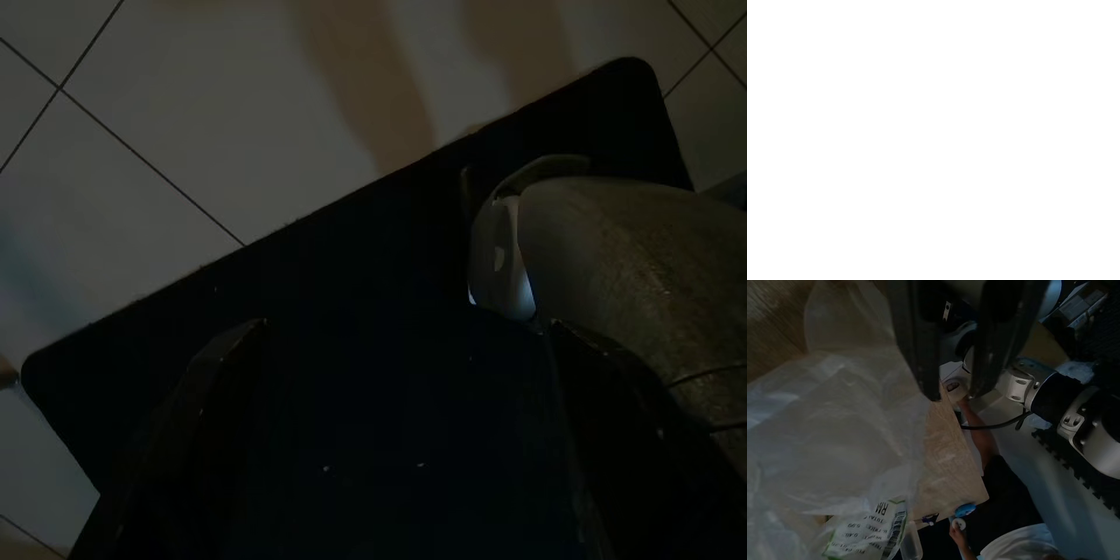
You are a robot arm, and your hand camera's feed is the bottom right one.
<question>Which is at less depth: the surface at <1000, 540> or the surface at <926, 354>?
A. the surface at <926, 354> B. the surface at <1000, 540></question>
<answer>A</answer>
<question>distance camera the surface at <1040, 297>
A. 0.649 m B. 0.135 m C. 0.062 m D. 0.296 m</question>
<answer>C</answer>
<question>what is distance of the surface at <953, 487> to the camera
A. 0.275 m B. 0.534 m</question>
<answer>B</answer>
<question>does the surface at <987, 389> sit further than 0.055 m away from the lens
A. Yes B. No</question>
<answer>A</answer>
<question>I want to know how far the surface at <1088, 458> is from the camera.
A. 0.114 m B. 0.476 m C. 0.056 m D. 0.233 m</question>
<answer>D</answer>
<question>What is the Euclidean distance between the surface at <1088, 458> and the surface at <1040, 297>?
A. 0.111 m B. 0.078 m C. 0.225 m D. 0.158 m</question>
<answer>C</answer>
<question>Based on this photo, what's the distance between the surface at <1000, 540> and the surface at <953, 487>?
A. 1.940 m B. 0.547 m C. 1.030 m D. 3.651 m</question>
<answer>B</answer>
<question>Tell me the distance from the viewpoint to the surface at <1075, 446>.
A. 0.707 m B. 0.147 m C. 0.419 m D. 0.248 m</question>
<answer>D</answer>
